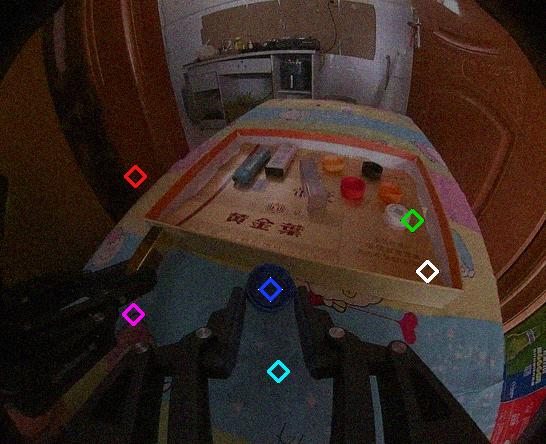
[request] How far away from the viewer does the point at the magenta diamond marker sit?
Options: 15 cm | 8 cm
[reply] 15 cm
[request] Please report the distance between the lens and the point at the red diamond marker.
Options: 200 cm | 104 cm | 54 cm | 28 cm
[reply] 28 cm
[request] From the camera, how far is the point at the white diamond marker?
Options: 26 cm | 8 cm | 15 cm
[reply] 15 cm
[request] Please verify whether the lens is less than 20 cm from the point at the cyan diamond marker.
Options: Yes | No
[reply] Yes
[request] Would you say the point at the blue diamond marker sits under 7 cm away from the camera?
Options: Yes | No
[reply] No
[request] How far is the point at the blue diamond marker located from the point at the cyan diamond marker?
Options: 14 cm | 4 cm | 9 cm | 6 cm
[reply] 6 cm
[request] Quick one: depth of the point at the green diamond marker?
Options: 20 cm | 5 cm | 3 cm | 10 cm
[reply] 20 cm
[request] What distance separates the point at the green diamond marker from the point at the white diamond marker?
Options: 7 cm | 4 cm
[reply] 7 cm
